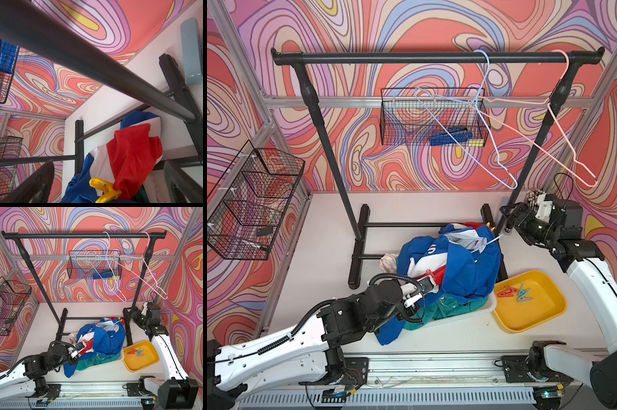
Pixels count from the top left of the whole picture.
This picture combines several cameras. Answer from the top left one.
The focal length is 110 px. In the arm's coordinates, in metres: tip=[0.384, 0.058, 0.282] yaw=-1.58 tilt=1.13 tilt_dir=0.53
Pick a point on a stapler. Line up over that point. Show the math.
Stapler: at (193, 52)
Going straight down, the gripper lands at: (192, 161)
Offset right in the picture ~ 0.064 m
Offset up in the picture ~ 0.217 m
Picture right, in the arm's axes = (cos(yaw), sin(yaw)) = (cos(-1.58), sin(-1.58)) = (-0.009, -1.000)
Picture up, in the arm's axes = (-sin(yaw), cos(yaw)) = (1.000, -0.009)
Move = offset right * picture right + offset up * picture up = 0.064 * (-0.009, -1.000) + 0.217 * (1.000, -0.009) = (0.216, -0.066) m
Goal = tip + move = (0.384, 0.058) + (0.216, -0.066) = (0.600, -0.008) m
Length of the move = sqrt(0.216**2 + (-0.066)**2) = 0.226 m
Lined up before moving (within 0.02 m)? 0.226 >= 0.02, so no
